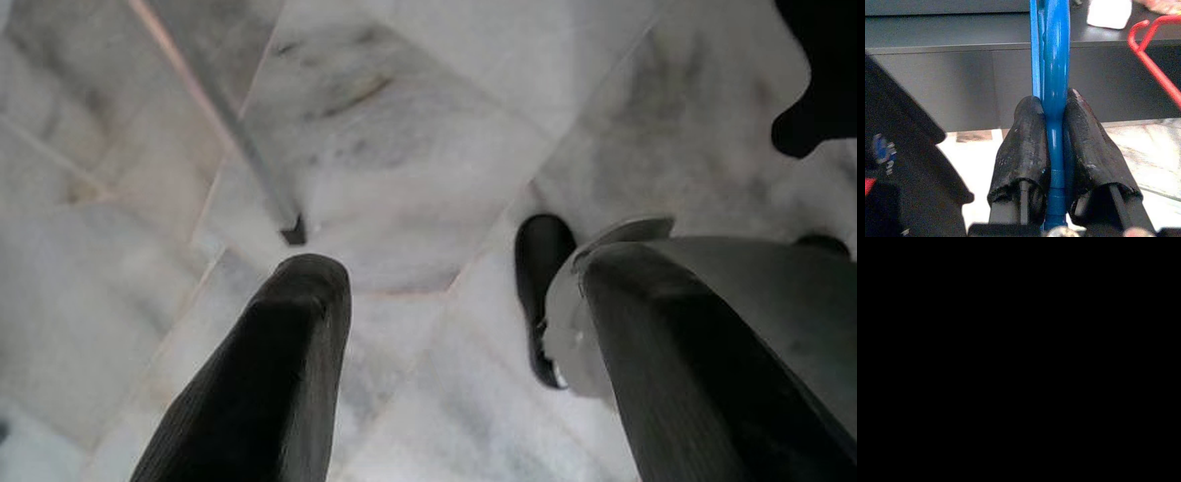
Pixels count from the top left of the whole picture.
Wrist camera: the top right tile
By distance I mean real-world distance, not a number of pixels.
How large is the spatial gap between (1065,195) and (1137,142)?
3.584 ft

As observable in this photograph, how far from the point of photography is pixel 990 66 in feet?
1.595

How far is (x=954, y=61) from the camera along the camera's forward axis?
46.3 centimetres

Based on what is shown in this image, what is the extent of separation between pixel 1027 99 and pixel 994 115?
558 mm

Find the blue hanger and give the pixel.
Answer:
(1052, 99)

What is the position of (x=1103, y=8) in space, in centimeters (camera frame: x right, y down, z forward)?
(20.3, -27.2, 49.5)

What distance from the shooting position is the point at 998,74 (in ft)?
1.661

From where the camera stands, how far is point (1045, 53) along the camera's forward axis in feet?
0.231

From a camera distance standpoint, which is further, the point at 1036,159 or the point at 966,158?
the point at 966,158

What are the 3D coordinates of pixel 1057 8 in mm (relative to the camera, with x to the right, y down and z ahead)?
(12, -37, 68)

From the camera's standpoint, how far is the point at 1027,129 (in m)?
0.066

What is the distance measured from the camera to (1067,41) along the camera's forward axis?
0.069 meters

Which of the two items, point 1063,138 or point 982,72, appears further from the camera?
point 982,72

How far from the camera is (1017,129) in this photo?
0.068 m

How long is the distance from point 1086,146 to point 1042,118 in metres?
0.021

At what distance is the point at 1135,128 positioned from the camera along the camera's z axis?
3.471 feet

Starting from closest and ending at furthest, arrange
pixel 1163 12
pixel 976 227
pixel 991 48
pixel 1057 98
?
pixel 976 227 → pixel 1057 98 → pixel 991 48 → pixel 1163 12
